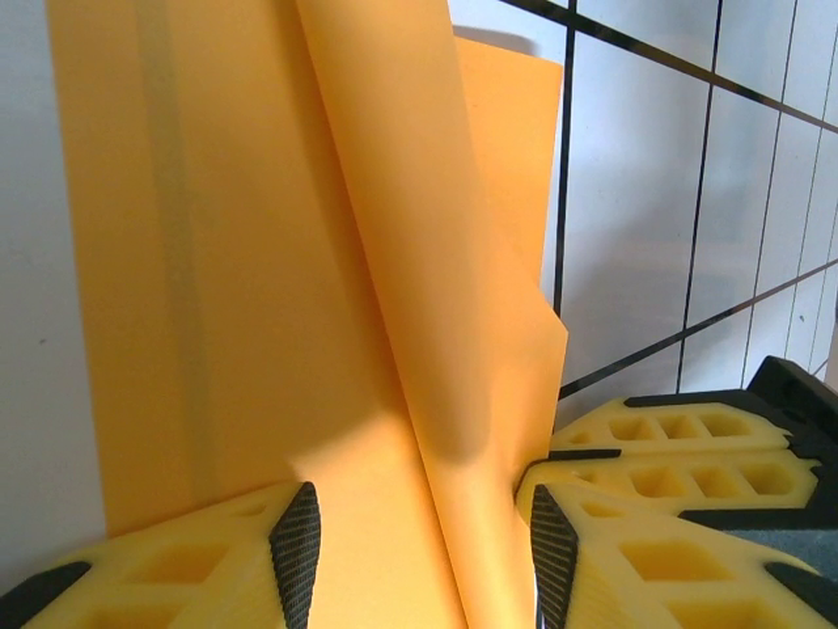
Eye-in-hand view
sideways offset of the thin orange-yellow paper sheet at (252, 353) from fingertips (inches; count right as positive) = -1.1
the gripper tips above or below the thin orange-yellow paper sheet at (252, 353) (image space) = below
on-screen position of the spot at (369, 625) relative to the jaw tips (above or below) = below
